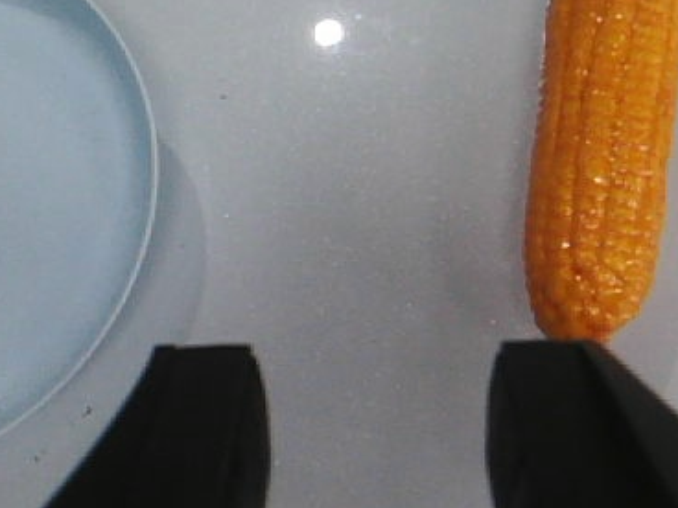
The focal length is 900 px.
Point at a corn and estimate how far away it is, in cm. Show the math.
Position in the image: (616, 23)
Edges: (536, 129), (669, 146)
Size in pixels = sqrt((669 - 536)^2 + (146 - 129)^2) = 134 px
Actual size ≈ 3.9 cm
Distance from the camera = focal length * actual size / size in pixels = 900 * 3.9 / 134 = 26.2 cm
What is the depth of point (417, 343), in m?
0.291
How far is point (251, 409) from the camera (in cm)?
10.5
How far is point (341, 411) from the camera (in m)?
0.286
